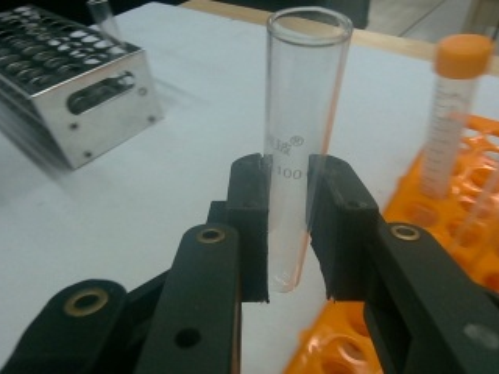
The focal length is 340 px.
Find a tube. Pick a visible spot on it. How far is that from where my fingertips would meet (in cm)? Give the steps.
Where the fingertips would meet: pixel (290, 206), depth ≈ 11.2 cm
Tube: pixel (463, 53), depth ≈ 13.3 cm
Forward = object depth - fingertip depth = 13.3 - 11.2 = 2.1 cm
Right of the fingertips ≈ 7.0 cm
Down from the fingertips ≈ -5.9 cm
Straight-line distance = √(forward² + right² + down²) = √(2.1² + 7.0² + (-5.9)²) = 9.4 cm
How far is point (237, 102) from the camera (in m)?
0.364
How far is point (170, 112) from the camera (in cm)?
35.7
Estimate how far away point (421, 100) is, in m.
0.343
